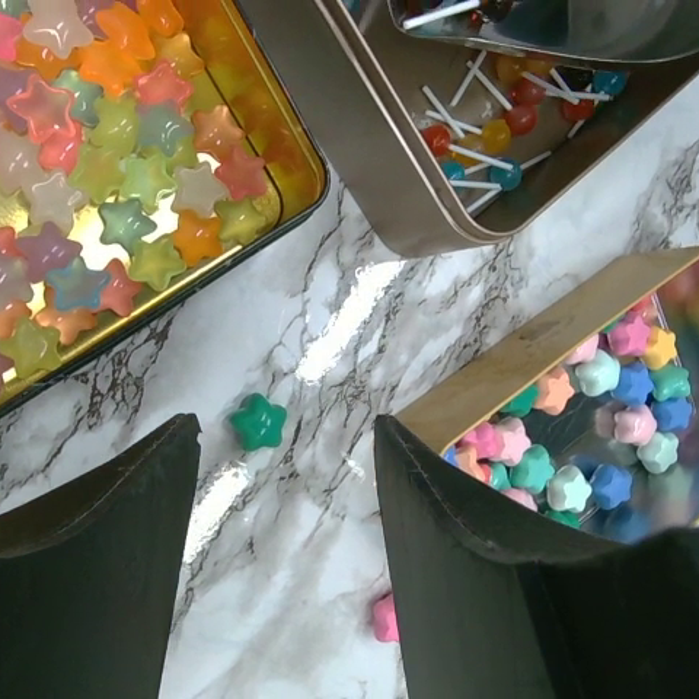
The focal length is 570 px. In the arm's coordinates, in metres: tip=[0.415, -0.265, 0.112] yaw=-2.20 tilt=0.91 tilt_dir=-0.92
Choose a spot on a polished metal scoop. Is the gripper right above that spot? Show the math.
Polished metal scoop: at (642, 28)
Going straight down, the gripper lands at: (214, 400)
Gap right in the image ≈ 0.147 m
Gap up in the image ≈ 0.141 m
Image right, in the arm's axes = (cos(yaw), sin(yaw)) = (cos(-2.20), sin(-2.20)) = (-0.589, -0.808)
Image up, in the arm's axes = (-sin(yaw), cos(yaw)) = (0.808, -0.589)
Move = gap right × image right + gap up × image up = 0.147 × (-0.589, -0.808) + 0.141 × (0.808, -0.589) = (0.027, -0.202) m
New position = tip + move = (0.415, -0.265) + (0.027, -0.202) = (0.442, -0.467) m
Length of the move = √(0.027² + (-0.202)²) = 0.204 m
Lined up (within 0.02 m)? 0.204 ≥ 0.02, so no
